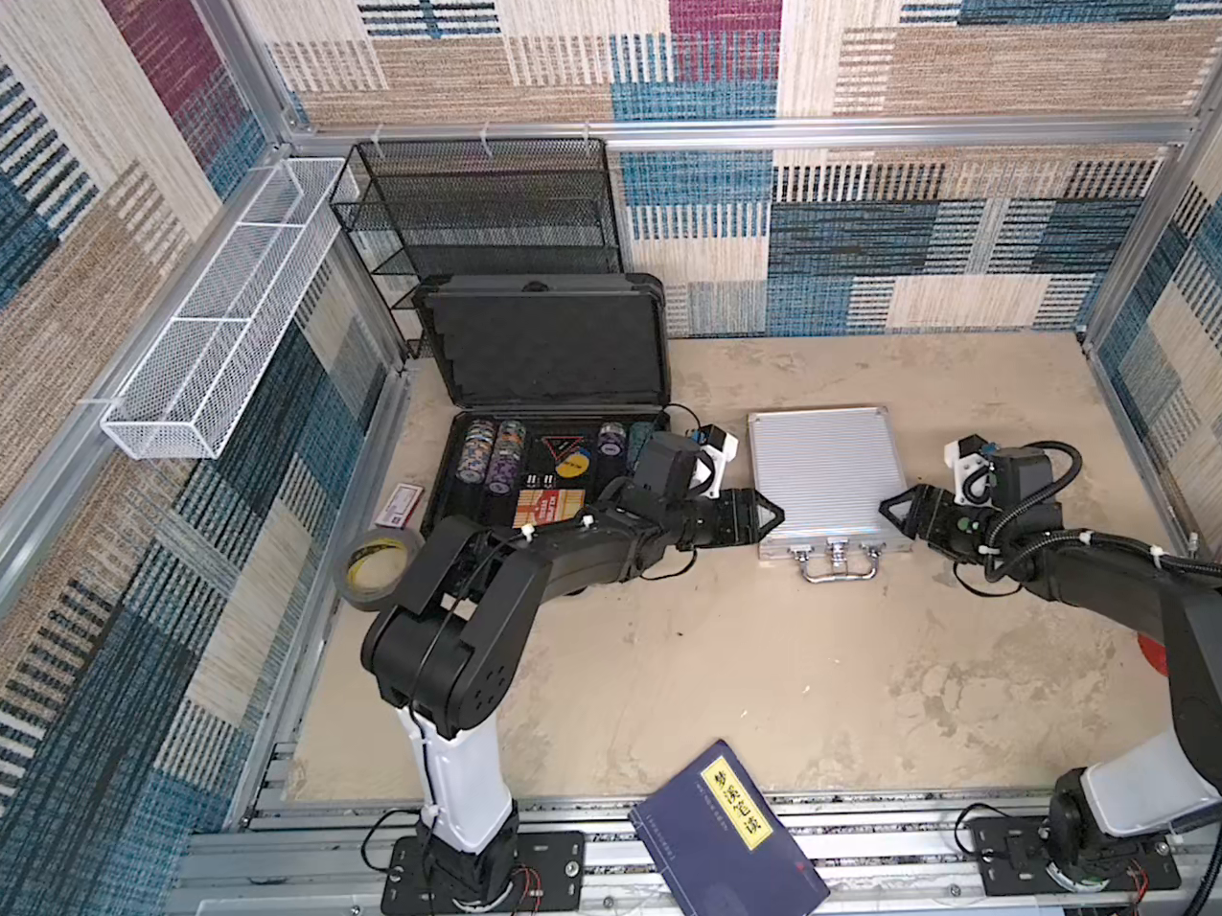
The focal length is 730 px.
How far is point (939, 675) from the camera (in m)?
0.877
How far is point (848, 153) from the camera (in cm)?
101.3
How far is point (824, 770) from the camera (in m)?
0.811
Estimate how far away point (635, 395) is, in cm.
106.8
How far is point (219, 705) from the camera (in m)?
0.820
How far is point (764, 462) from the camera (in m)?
1.015
